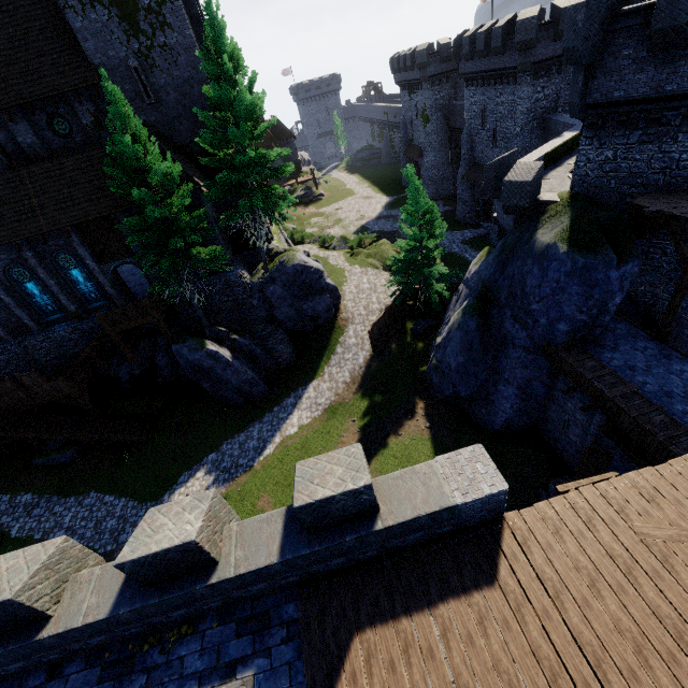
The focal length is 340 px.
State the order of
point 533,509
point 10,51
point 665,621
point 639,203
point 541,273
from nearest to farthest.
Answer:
point 665,621
point 533,509
point 639,203
point 541,273
point 10,51

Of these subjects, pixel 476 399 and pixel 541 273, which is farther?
pixel 476 399

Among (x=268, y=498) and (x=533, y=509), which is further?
(x=268, y=498)

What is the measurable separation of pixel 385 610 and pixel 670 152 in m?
17.8

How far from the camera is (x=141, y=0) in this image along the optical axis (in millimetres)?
18297

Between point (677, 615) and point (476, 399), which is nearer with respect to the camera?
point (677, 615)

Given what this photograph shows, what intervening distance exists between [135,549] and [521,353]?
1668 cm

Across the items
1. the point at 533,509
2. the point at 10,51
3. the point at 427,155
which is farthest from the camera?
the point at 427,155

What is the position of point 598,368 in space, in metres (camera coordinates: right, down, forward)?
(10.19, 0.97, 13.78)

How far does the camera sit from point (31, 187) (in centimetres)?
2022

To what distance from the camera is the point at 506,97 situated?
96.5 feet

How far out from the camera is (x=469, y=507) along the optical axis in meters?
6.19

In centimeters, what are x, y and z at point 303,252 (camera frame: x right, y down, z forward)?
(-335, -764, 2861)

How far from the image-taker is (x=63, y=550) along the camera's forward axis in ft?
21.5

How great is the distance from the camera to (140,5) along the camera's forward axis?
60.4 ft

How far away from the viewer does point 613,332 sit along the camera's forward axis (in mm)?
15086

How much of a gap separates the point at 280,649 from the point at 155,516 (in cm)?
318

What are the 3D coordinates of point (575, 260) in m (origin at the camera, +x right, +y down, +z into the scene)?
(9.49, -3.41, 14.09)

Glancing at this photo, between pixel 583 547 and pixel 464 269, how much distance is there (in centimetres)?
2934

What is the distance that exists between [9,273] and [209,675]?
26.8 meters

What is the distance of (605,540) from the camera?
19.7 ft

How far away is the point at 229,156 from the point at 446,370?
17.2 m

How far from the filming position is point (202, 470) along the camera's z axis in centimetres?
2166
